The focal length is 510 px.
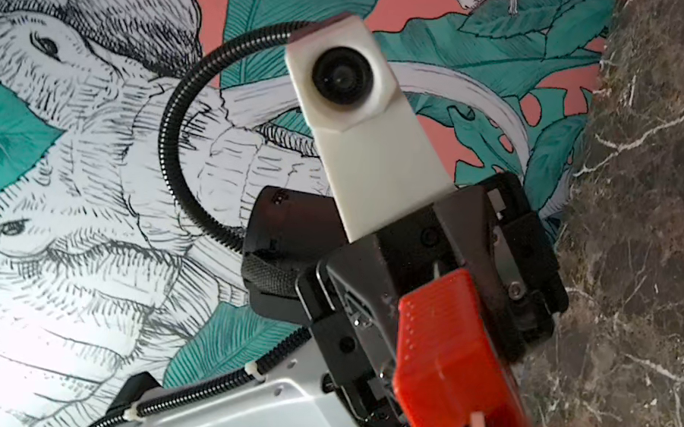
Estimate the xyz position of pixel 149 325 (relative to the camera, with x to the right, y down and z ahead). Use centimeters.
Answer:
(-24.5, 14.3, 79.7)

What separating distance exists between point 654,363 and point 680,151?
191 mm

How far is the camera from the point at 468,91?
0.748m

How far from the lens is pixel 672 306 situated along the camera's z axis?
1.283 feet

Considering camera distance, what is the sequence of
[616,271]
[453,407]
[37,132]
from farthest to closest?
1. [37,132]
2. [616,271]
3. [453,407]

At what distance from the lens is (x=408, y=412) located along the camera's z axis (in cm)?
10.2

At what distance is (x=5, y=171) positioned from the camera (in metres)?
0.792

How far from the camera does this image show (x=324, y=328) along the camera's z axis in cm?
21.1

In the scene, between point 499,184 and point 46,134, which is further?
point 46,134

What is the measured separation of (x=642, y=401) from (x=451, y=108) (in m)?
0.473

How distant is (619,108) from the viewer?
58.4cm

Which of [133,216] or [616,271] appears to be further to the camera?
[133,216]

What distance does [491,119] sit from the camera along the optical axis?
2.450 ft

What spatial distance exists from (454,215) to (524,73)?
646 mm

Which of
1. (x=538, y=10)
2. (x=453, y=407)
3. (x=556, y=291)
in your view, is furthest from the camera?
(x=538, y=10)

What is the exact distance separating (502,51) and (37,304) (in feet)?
2.343

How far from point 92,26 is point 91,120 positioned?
11.5 cm

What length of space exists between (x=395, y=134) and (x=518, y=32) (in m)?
0.632

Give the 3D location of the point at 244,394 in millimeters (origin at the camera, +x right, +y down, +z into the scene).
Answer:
(-58, 111, 367)

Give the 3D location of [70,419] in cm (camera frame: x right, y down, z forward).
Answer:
(-34.6, 25.9, 81.6)

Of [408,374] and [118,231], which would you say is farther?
[118,231]

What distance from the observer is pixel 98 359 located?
80.5 centimetres

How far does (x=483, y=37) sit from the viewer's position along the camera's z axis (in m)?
0.744
